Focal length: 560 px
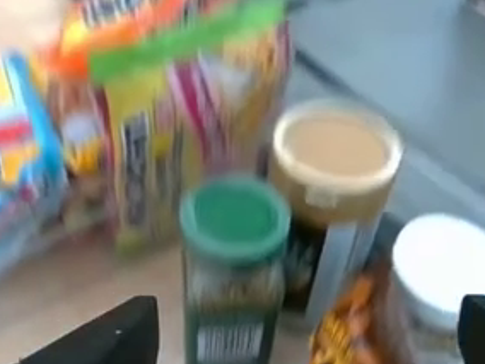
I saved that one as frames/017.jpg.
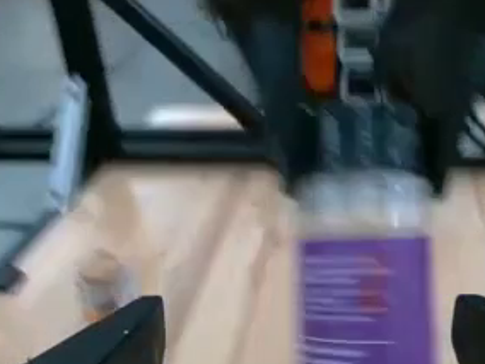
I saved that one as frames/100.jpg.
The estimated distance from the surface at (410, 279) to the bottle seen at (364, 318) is 1.9 centimetres.
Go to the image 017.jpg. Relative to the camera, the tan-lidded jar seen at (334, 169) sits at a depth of 24.2 centimetres.
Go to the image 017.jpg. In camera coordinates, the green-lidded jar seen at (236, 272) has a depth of 21.7 centimetres.
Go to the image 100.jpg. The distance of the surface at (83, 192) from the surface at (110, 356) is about 57.7 centimetres.
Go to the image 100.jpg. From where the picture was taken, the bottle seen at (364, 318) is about 16.6 centimetres away.
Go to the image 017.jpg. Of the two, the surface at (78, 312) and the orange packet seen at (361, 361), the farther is the surface at (78, 312).
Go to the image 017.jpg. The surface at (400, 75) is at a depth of 212.9 centimetres.
